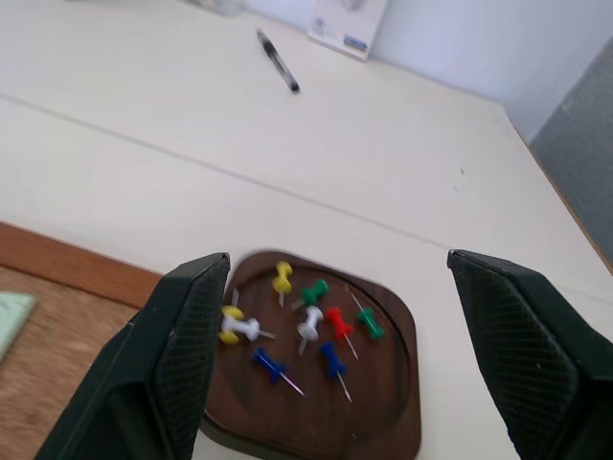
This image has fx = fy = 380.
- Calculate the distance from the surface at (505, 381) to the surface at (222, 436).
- That's roughly 0.103 m.
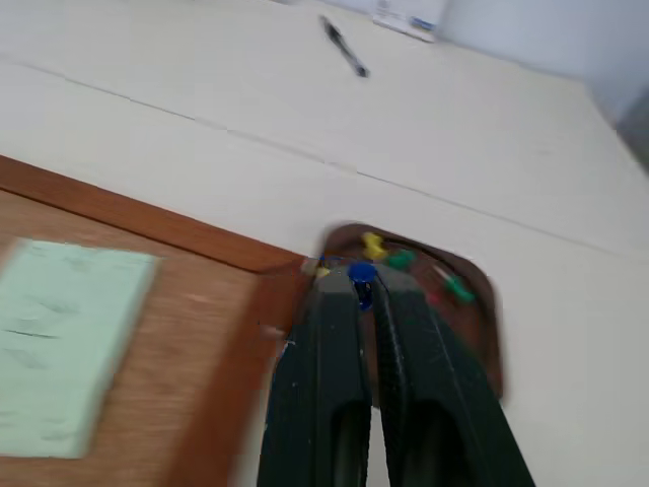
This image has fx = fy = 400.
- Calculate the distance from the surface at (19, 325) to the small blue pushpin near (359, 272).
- That's roughly 0.119 m.
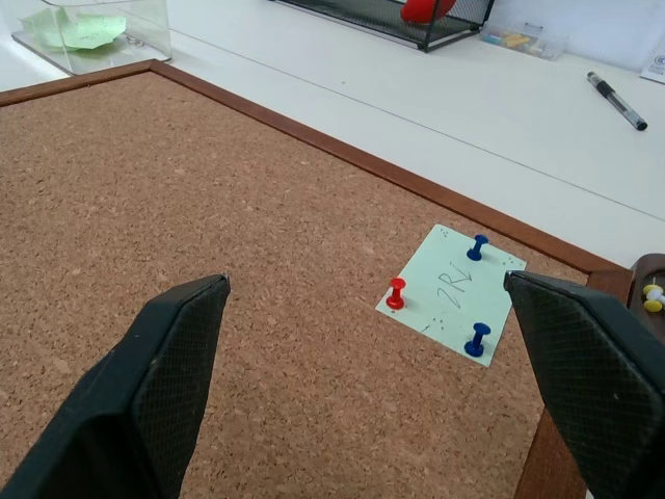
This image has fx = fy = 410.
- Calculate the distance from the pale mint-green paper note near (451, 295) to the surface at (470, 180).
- That's roughly 0.138 m.
